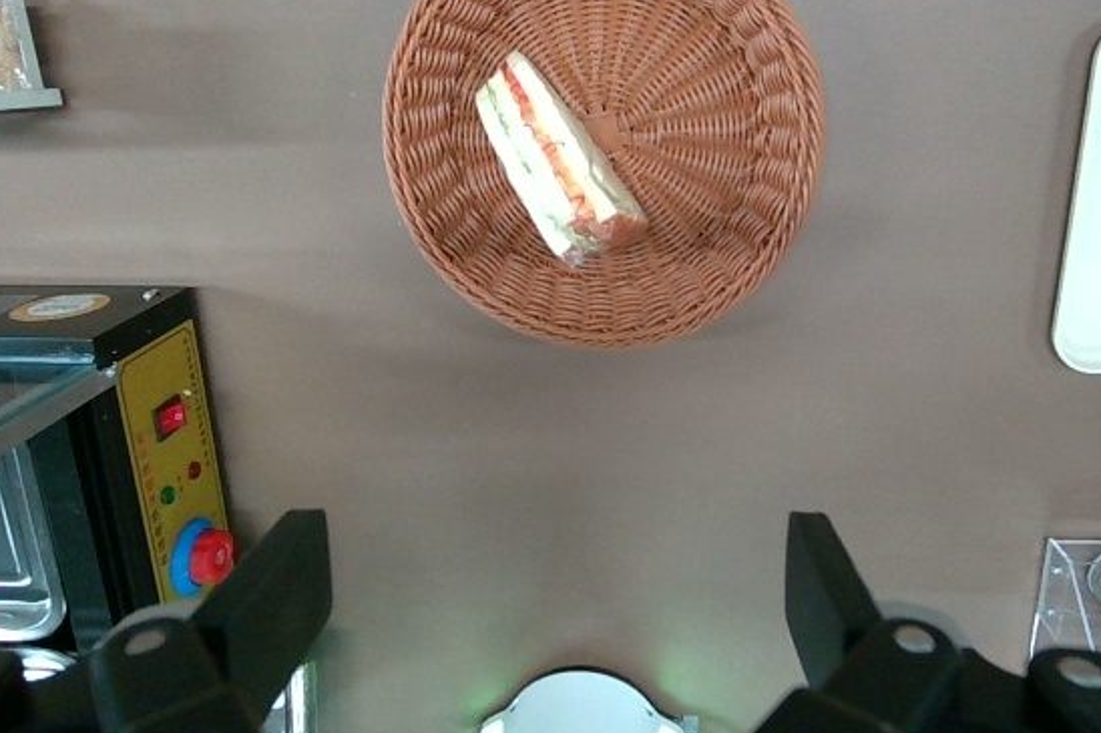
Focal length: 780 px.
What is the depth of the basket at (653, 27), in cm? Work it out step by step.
Actual size ≈ 28.8 cm
Opposite edges: (384, 125), (822, 125)
Apparent size = 822 - 384 = 438 px
Distance from the camera = focal length * actual size / apparent size = 780 * 28.8 / 438 = 51.3 cm
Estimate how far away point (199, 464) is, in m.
0.615
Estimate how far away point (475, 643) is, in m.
0.701
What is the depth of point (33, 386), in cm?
48.8
